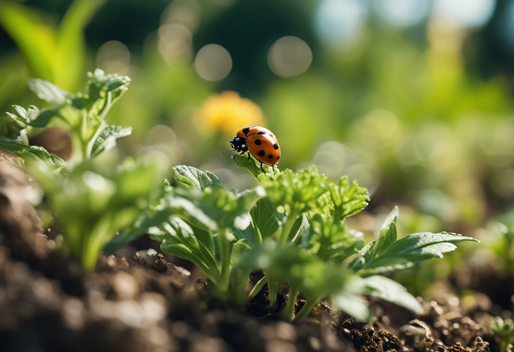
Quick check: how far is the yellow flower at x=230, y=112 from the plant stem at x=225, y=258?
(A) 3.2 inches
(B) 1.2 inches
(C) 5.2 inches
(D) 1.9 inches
A
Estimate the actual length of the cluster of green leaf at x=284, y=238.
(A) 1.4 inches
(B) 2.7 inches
A
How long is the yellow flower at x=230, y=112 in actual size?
0.5 inches
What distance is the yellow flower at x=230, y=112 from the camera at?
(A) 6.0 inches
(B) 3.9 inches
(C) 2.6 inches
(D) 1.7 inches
A
